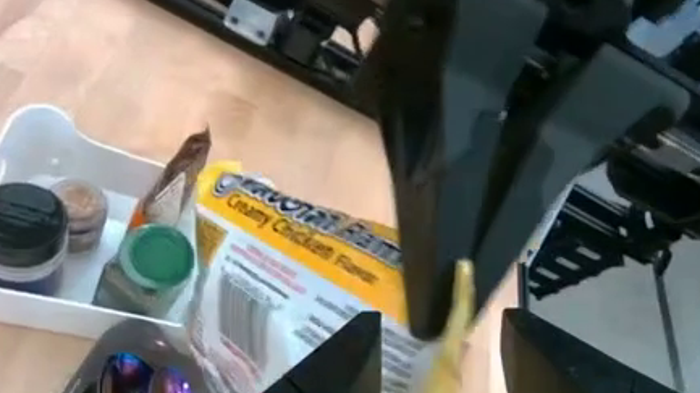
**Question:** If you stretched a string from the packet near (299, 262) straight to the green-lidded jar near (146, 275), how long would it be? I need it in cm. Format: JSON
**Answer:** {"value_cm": 20.9}

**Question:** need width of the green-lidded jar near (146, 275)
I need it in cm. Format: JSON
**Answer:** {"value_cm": 4.3}

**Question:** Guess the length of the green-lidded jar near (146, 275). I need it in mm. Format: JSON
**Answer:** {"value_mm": 61}

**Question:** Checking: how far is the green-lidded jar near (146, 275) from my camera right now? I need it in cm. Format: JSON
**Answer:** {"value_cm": 31.8}

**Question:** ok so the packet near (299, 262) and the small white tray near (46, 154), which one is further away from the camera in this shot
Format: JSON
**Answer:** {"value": "small white tray"}

